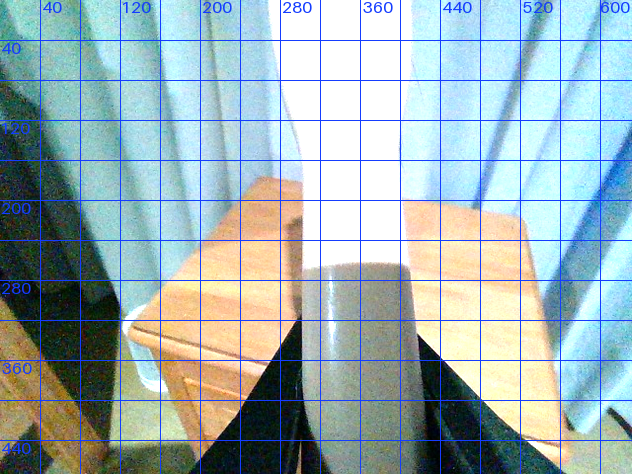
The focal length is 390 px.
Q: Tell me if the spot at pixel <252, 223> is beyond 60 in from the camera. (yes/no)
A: no
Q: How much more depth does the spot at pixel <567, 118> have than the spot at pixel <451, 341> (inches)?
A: about 2.9 in
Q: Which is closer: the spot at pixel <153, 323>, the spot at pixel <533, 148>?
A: the spot at pixel <153, 323>
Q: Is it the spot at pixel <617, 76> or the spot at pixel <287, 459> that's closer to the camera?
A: the spot at pixel <287, 459>
